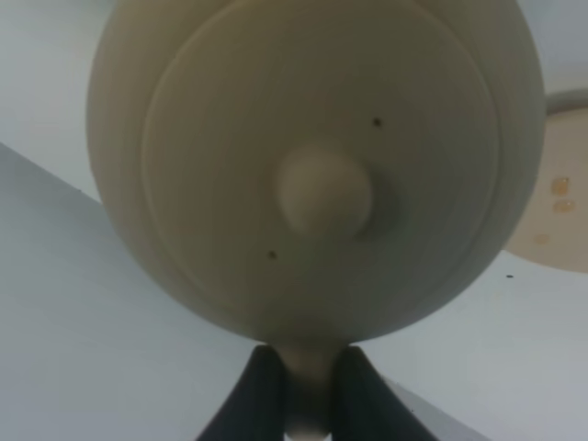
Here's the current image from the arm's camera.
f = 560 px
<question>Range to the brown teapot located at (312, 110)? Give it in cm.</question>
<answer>8.9 cm</answer>
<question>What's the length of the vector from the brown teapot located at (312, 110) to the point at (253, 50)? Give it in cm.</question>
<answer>1.3 cm</answer>
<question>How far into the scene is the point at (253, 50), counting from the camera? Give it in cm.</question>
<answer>8.6 cm</answer>
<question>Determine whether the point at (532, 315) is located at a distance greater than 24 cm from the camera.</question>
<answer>yes</answer>
